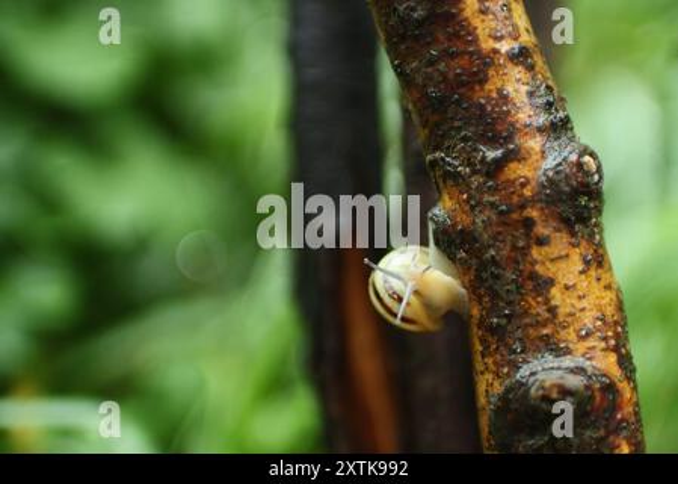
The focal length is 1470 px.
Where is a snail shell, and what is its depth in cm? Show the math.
Pixel: (416, 288)
Opposite edges: (370, 276), (467, 303)
Size in pixels = √((467 − 370)² + (303 − 276)²) = 101 px
True size ≈ 1.9 cm
Depth = focal length × true size / size in pixels = 1470 × 1.9 / 101 = 27.7 cm
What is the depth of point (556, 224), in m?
0.237
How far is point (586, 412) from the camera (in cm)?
23.7
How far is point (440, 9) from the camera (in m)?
0.238
